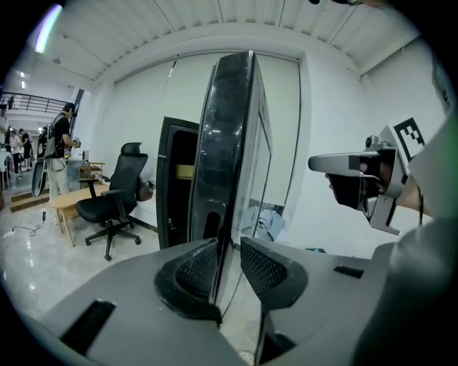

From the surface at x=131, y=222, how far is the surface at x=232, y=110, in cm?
176.5 centimetres.
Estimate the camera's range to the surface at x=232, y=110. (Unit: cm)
8.4 centimetres.
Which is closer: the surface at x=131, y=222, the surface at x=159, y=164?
The surface at x=159, y=164.
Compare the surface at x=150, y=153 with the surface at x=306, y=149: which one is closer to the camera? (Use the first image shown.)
The surface at x=306, y=149.
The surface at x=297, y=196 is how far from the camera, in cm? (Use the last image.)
90.4 centimetres.
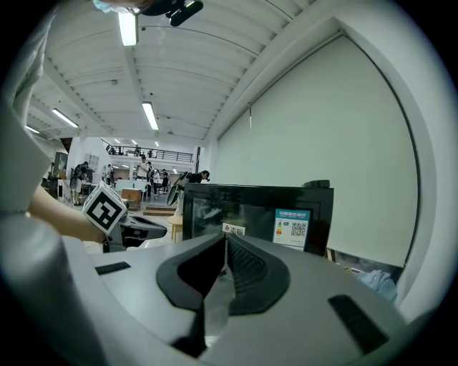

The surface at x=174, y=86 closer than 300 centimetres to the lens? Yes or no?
Yes.
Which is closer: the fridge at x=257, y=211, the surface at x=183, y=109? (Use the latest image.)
The fridge at x=257, y=211.
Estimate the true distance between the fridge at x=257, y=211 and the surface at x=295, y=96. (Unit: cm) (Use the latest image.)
134.9 centimetres.
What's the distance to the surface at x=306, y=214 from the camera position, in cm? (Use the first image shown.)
89.5 centimetres.
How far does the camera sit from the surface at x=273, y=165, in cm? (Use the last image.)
120.8 centimetres.
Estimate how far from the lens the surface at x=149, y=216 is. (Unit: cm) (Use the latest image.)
262.9 centimetres.
